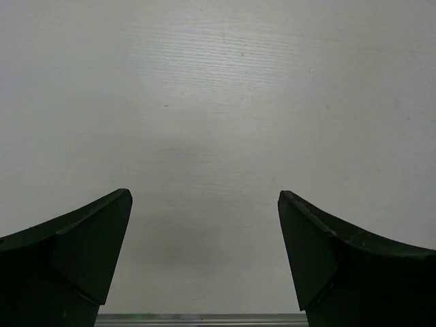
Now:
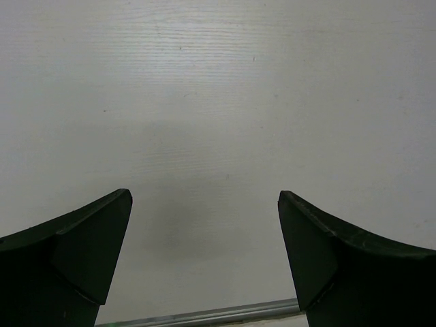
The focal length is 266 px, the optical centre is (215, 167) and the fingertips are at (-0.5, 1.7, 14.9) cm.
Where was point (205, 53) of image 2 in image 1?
[265, 61]
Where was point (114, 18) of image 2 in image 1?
[185, 22]
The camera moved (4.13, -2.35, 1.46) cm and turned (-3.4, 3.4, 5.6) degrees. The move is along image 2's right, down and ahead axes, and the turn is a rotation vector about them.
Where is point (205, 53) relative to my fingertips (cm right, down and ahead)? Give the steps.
Match in image 1: (265, 61)
Lens distortion: small
Corrected for the turn = (265, 61) rotated by (3.4, -3.4, -5.6) degrees = (238, 40)
Parallax in x = 238 - 205 = 33 px
Pixels from centre = 238 - 215 = 23 px
Depth = (focal length · move right - pixels from centre · move ahead) / parallax = (266 · 4.13 - 23 · 1.46) / 33 = (1098.58 - 33.58) / 33 = 1065 / 33 = 32.3 cm
Right of the camera = (x - centre x) · depth / focal length = (205 - 215) · 32.3 / 266 = -1.2 cm
Down from the camera = (y - centre y) · depth / focal length = (53 - 167) · 32.3 / 266 = -13.8 cm
Offset = (right, down, depth) - fingertips = (-1.2, -13.8, 32.3) - (-0.5, 1.7, 14.9) = (-0.7, -15.5, 17.4) cm
Between the fingers? no
